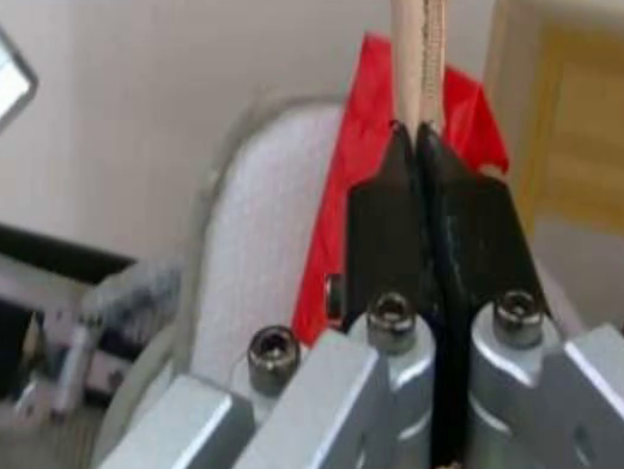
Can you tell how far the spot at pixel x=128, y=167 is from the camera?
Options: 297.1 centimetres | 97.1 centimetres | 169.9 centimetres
97.1 centimetres
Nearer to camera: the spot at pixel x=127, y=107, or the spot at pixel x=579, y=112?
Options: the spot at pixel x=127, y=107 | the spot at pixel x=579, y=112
the spot at pixel x=579, y=112
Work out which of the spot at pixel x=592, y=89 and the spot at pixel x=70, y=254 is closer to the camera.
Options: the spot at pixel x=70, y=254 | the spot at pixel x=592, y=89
the spot at pixel x=592, y=89
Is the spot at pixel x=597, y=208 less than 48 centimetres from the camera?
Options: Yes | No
Yes
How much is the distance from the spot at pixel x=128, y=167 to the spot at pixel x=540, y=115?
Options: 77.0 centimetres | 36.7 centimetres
77.0 centimetres
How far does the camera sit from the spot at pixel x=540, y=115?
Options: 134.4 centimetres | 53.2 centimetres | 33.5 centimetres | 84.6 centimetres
33.5 centimetres
